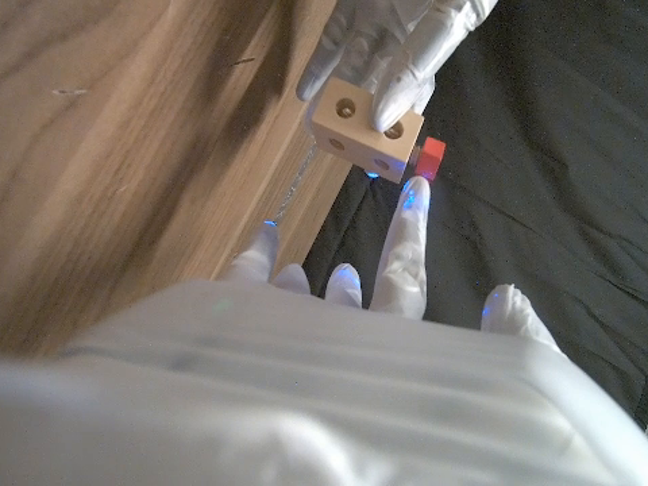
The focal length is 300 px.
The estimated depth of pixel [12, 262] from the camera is 158 millimeters.
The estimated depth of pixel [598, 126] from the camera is 643 millimeters.
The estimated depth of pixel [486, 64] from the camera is 690 millimeters.
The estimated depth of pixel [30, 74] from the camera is 134 millimeters.
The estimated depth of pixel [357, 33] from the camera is 224 millimeters.
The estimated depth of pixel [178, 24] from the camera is 175 millimeters.
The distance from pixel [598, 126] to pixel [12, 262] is 978 millimeters.
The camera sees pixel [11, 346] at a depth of 176 millimeters.
